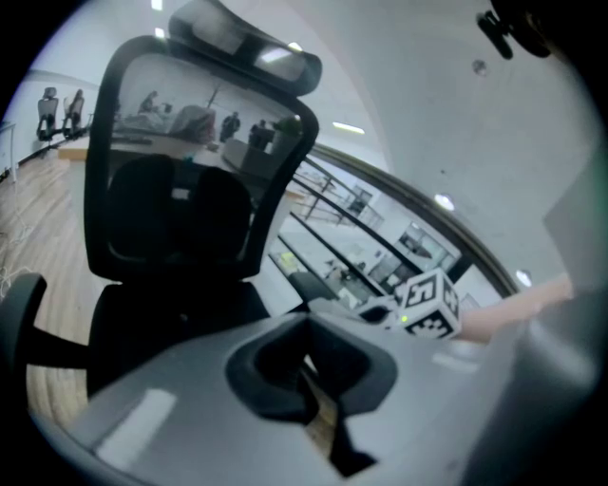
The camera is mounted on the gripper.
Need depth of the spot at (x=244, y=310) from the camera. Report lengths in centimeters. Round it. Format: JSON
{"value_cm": 38}

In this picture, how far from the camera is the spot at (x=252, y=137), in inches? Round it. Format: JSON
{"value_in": 10}

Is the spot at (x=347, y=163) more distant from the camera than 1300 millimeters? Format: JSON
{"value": false}

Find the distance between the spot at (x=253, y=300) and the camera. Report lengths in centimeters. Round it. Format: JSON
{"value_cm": 42}

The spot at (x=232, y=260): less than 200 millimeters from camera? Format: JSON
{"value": false}

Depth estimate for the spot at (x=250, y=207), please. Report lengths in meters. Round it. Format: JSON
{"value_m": 0.33}

